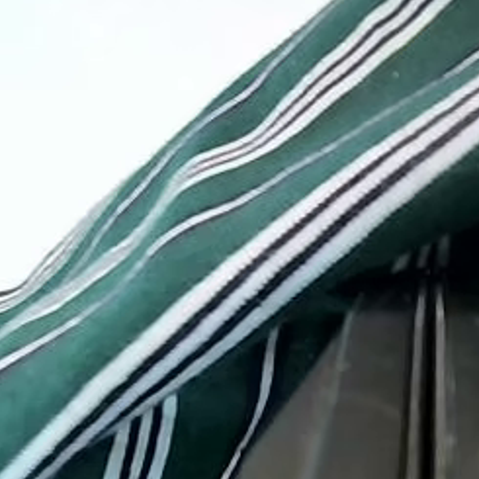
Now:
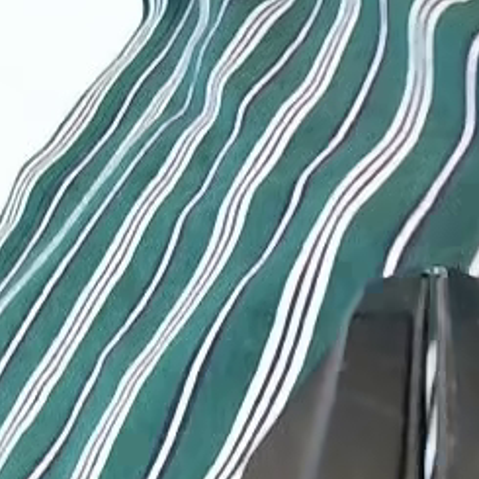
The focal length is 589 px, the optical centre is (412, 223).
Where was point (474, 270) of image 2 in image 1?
moved
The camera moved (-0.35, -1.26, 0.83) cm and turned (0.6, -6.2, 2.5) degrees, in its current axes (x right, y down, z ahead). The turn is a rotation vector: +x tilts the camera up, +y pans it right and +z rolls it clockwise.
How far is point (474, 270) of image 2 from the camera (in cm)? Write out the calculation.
In image 1: it moved, so can't triangulate
Depth by eye ≈ 9.9 cm
